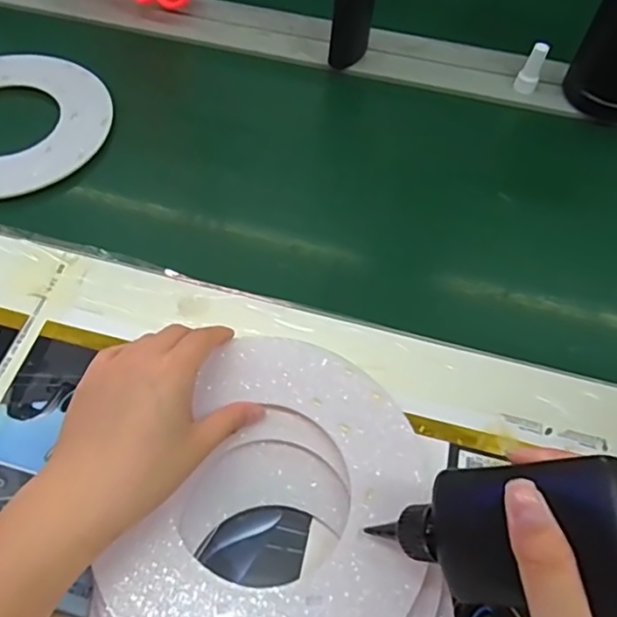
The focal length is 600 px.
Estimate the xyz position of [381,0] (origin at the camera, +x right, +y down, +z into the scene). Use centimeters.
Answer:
(12.9, -54.6, 103.0)

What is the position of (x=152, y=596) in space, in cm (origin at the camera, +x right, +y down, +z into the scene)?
(-8.2, 15.0, 31.9)

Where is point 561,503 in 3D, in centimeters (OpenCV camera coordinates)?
(9.7, 7.4, 24.1)

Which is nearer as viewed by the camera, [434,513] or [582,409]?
[434,513]

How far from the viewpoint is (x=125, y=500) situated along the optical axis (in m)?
0.30

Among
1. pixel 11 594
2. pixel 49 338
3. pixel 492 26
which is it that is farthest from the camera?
pixel 492 26

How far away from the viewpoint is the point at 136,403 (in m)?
0.31

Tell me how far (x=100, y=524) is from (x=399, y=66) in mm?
533

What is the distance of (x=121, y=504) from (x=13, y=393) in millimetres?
152

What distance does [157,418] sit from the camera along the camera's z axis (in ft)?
1.01

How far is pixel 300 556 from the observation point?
1.196 feet

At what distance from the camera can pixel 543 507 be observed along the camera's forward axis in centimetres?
23.8

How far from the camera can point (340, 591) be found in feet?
1.08

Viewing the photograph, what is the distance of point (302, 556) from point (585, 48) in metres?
0.54

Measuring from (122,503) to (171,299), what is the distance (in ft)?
0.59

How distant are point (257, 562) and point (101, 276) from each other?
9.20 inches

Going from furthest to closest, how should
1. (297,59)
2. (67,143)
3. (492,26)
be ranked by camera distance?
(492,26)
(297,59)
(67,143)

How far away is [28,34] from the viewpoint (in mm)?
640

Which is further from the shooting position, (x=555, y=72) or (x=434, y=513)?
(x=555, y=72)

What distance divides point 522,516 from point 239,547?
0.605 feet

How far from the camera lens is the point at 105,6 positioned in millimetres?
629

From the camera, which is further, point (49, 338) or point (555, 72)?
point (555, 72)

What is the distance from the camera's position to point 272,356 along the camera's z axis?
0.40 metres
